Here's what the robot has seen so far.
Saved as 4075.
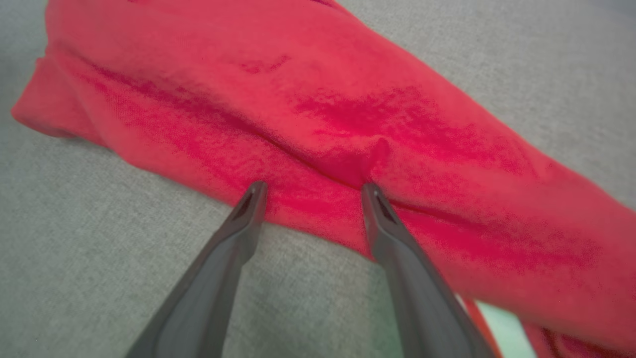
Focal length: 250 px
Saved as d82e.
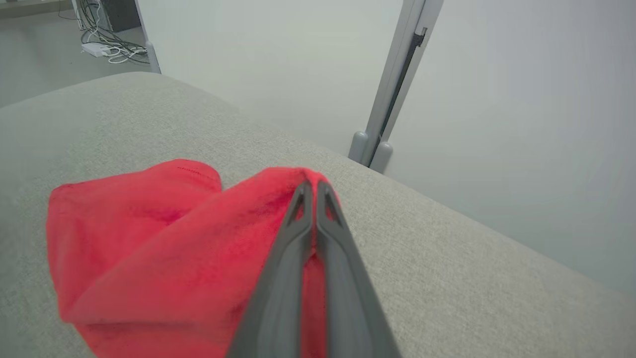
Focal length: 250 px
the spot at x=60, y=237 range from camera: 20 cm
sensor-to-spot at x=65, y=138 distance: 30 cm
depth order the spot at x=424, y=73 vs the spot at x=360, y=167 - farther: The spot at x=424, y=73
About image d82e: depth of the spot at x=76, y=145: 30 cm
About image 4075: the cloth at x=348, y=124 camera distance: 10 cm
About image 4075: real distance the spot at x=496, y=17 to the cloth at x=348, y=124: 15 cm
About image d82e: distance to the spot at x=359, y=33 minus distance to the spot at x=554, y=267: 24 cm
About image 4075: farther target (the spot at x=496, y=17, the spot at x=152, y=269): The spot at x=496, y=17
